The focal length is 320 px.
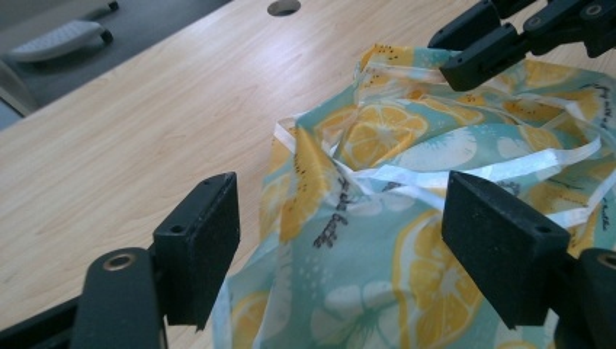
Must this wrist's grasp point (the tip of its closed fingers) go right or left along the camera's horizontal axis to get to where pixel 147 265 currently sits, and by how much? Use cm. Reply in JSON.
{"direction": "left", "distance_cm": 4.2}

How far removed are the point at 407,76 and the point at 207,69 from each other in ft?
0.939

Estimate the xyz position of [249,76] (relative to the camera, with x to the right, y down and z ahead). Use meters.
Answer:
(-0.071, -0.118, 0.377)

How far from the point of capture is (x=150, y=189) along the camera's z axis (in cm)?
29.9

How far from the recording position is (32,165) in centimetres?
33.7

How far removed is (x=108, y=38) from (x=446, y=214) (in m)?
1.945

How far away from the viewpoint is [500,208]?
0.244 ft

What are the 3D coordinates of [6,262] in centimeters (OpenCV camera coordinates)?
(-26.3, 7.6, 27.3)

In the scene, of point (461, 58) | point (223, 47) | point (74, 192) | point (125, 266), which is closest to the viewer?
point (125, 266)

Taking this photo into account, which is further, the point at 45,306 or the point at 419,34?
the point at 419,34

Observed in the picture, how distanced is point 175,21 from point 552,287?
74.95 inches

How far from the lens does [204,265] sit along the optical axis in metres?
0.075

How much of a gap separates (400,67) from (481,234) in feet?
0.445

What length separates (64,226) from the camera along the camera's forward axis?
0.288 meters

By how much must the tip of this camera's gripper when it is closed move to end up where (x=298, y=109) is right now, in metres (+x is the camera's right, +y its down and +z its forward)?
(-0.020, -0.076, 0.221)

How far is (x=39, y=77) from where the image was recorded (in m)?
1.476

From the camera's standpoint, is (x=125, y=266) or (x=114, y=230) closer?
(x=125, y=266)

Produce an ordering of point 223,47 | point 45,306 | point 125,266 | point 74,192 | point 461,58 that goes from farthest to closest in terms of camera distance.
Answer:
point 223,47 > point 74,192 > point 45,306 > point 461,58 > point 125,266

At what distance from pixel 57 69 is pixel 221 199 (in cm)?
191.1

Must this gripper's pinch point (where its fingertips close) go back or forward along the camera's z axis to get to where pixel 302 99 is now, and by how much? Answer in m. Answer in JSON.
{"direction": "forward", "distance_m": 0.228}

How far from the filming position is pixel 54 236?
282mm

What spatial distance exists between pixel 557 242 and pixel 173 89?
1.312 feet

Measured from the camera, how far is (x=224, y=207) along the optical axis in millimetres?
88

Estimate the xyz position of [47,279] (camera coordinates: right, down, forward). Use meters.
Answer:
(-0.216, 0.087, 0.259)

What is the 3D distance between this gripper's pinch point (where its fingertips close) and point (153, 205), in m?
0.232

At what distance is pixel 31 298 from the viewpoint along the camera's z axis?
0.251 metres

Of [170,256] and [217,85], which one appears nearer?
[170,256]
